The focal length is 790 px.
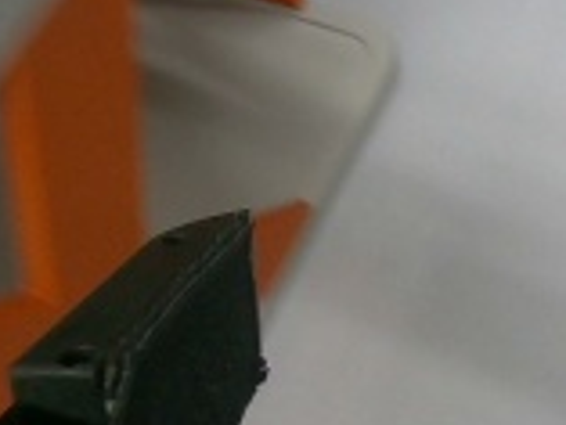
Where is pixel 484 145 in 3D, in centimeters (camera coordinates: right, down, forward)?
(7.8, -2.6, 29.7)

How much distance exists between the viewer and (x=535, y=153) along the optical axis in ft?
0.950

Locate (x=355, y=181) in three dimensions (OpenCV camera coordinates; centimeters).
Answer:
(2.9, -1.2, 30.6)

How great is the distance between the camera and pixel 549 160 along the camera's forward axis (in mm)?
286

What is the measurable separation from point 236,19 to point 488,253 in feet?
0.485

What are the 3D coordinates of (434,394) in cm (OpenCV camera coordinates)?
(5.2, 6.3, 26.5)

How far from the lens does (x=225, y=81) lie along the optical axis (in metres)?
0.332

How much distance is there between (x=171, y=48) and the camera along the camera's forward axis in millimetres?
346

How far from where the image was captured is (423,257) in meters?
0.286

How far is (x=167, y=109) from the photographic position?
0.334 meters

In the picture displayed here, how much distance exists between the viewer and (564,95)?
0.296 metres

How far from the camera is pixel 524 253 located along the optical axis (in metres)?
0.275

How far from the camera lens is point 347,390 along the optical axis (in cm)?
27.4

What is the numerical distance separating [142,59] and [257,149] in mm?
70

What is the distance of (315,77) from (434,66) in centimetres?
4.8

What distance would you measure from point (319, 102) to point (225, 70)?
0.044 meters
